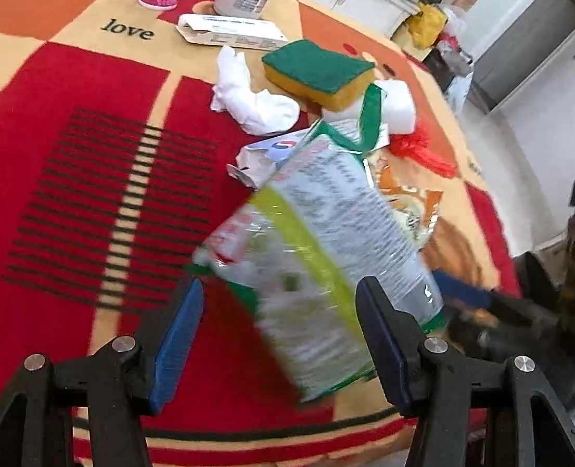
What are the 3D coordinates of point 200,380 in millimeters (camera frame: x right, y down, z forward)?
(-45, 78, 152)

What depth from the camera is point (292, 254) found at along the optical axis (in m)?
0.143

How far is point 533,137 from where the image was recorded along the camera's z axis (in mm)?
2372

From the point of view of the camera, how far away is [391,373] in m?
0.079

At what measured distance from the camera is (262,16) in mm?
365

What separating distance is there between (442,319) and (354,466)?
0.377 feet

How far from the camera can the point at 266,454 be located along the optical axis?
0.148 m

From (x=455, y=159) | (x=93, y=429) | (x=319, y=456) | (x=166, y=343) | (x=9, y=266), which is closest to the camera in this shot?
(x=93, y=429)

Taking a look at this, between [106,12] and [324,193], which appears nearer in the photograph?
[324,193]

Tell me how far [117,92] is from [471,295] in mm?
325

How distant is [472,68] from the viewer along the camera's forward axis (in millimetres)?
1659

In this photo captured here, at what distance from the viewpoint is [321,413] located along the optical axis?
17.2 cm

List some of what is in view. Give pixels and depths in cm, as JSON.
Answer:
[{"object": "blanket-covered table", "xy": [23, 158], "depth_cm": 14.9}, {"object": "green snack bag", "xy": [325, 262], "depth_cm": 14.3}]

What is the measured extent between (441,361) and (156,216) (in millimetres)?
167

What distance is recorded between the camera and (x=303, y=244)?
14.2cm

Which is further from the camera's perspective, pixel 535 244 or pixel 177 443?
pixel 535 244

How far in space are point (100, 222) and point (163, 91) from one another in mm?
127

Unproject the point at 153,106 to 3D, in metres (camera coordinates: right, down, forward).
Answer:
(-0.102, -0.095, 0.216)
